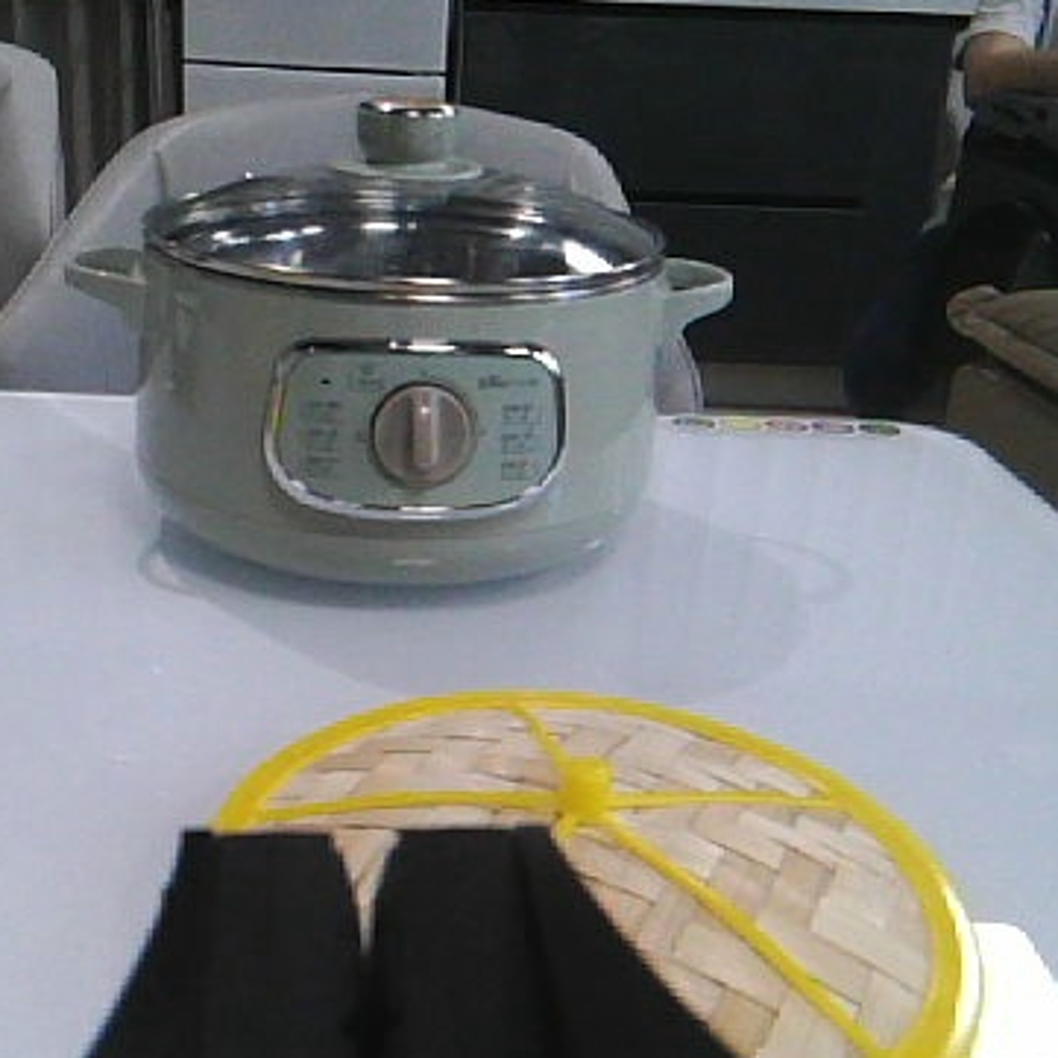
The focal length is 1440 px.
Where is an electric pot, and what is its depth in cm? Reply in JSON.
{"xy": [397, 347], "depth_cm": 56.5}
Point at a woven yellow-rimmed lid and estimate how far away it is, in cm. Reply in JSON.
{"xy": [781, 901], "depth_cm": 38.8}
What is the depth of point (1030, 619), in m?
0.643
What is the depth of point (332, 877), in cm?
10.7
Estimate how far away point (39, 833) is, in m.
0.460
